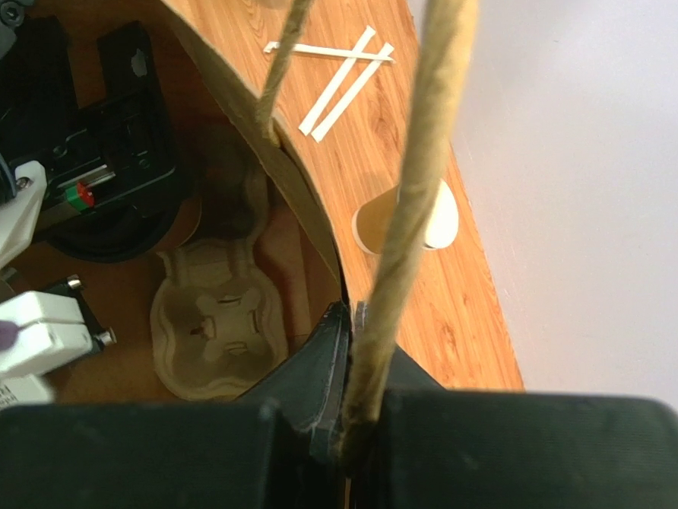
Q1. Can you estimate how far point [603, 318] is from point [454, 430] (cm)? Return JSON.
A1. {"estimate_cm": 75}

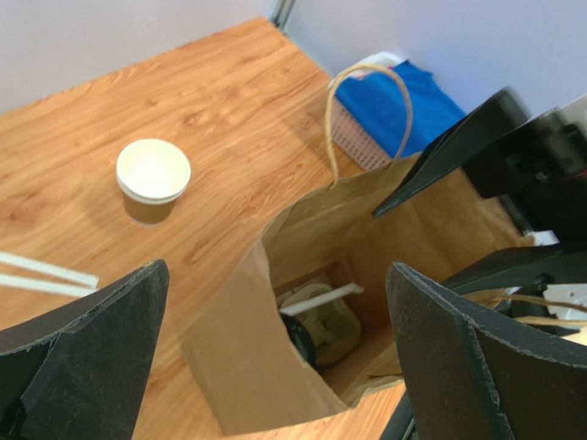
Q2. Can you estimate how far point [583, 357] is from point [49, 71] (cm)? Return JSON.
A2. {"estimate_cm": 69}

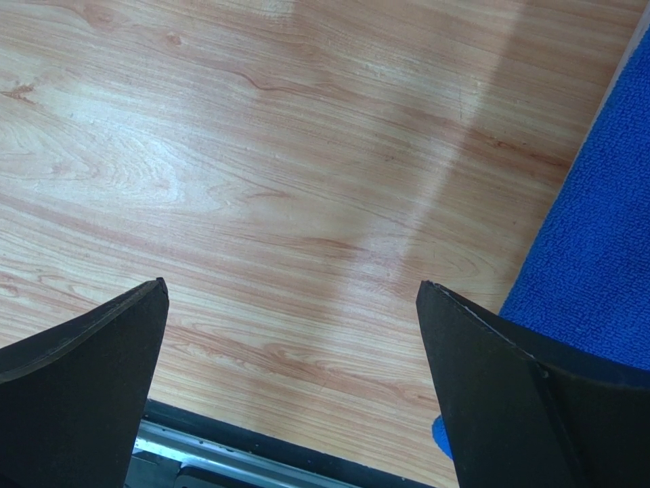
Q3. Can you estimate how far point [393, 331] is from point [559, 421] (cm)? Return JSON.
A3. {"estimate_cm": 24}

